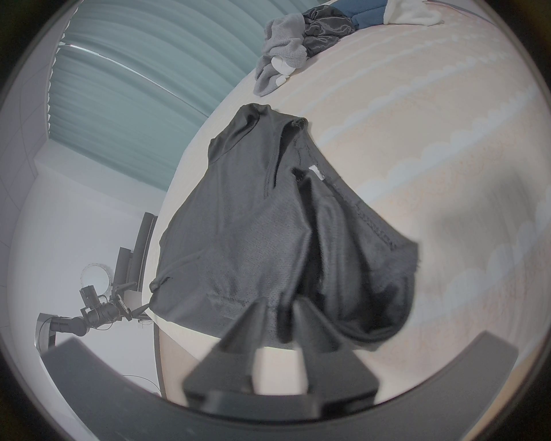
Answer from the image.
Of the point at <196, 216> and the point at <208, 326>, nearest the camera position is the point at <208, 326>.
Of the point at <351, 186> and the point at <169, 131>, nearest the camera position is the point at <351, 186>.
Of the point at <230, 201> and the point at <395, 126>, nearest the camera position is the point at <395, 126>.
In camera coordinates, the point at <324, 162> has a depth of 0.121 metres.
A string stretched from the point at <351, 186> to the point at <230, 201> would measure 0.153 metres.
